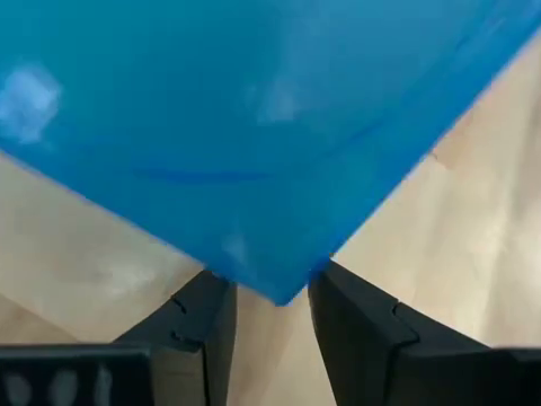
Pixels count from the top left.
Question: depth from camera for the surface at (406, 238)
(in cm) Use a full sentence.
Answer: The distance from the camera to the surface at (406, 238) is 17.3cm.

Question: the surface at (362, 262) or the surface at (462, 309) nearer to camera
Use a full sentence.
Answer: Of the surface at (362, 262) and the surface at (462, 309), the shallower in depth is the surface at (362, 262).

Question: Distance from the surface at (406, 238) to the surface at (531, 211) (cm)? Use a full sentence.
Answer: Measured point to point, the surface at (531, 211) and the surface at (406, 238) are 12.3cm apart.

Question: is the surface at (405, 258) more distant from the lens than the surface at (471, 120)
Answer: Nope.

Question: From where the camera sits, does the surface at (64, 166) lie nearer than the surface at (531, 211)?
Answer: Yep.

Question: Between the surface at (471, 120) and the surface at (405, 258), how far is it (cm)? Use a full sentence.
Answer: A straight line from the surface at (405, 258) to the surface at (471, 120) would be 10.8cm long.

